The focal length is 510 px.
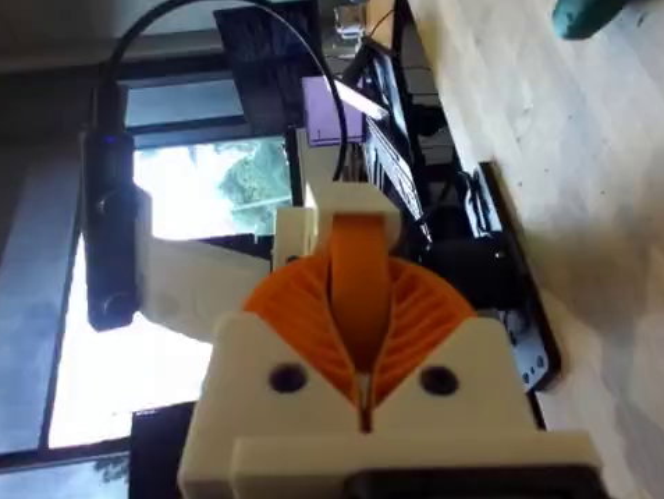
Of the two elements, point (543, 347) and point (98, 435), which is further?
point (98, 435)

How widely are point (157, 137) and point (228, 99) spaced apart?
0.476m

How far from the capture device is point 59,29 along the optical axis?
9.050ft

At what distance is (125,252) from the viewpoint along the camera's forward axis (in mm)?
321

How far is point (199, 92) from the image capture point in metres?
3.075

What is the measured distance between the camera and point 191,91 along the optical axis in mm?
3079

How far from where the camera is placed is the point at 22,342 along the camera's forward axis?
220.0 centimetres

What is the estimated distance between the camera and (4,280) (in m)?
2.362

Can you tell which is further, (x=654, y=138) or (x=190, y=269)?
(x=190, y=269)

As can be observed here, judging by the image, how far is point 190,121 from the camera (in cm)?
305.3

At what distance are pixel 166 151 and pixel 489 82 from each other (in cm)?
293.9

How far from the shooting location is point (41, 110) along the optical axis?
287.1cm

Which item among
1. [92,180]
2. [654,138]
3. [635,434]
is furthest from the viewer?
[92,180]

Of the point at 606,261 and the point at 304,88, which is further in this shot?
the point at 304,88

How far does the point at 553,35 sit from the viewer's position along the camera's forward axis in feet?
1.037

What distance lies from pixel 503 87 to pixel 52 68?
3218 millimetres

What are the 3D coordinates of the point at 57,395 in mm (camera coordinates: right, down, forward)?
(-1105, 587, 2101)

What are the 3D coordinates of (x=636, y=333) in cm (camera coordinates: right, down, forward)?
(16.2, 4.5, 26.5)

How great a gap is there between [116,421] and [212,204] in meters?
1.333

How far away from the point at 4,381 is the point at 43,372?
0.153m

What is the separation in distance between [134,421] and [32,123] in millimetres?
1985

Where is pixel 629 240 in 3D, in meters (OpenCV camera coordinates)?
(0.157, -0.005, 0.262)

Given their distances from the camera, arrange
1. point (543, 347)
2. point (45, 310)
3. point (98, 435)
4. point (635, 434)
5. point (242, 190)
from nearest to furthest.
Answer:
point (635, 434) < point (543, 347) < point (98, 435) < point (45, 310) < point (242, 190)
